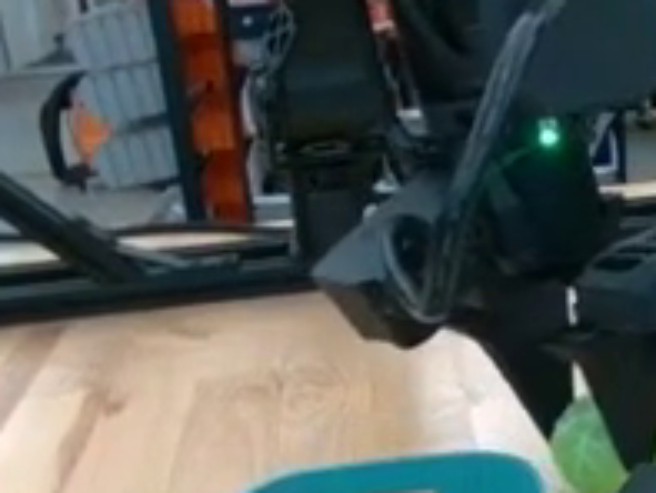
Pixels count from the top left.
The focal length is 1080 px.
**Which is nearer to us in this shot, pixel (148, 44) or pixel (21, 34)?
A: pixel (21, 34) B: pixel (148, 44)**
B

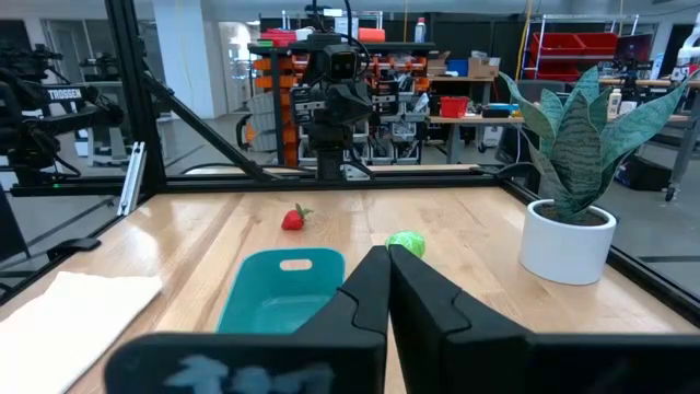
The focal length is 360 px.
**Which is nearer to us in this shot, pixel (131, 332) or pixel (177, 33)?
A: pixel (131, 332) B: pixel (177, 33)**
A

